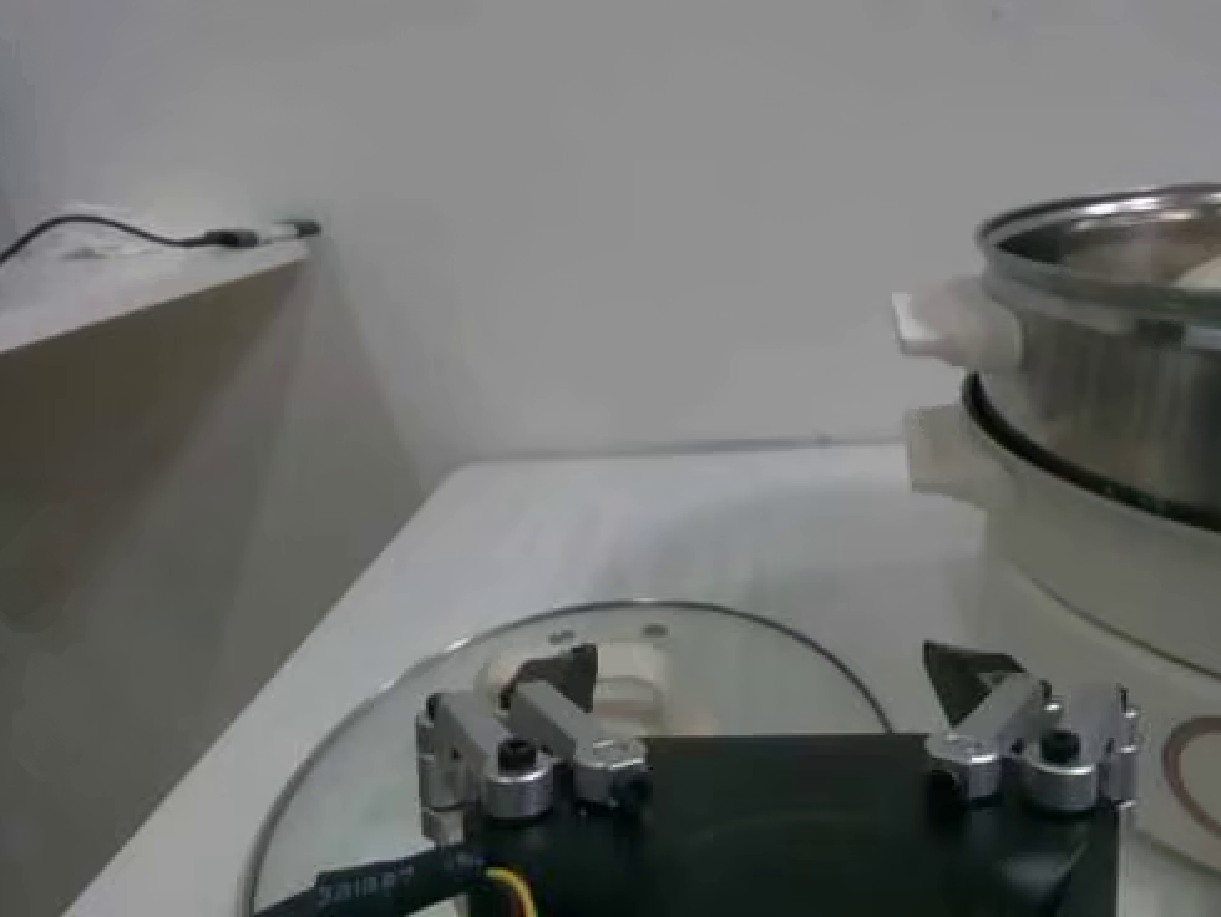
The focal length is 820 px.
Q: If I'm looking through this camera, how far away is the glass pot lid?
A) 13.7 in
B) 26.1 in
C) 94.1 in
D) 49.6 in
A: A
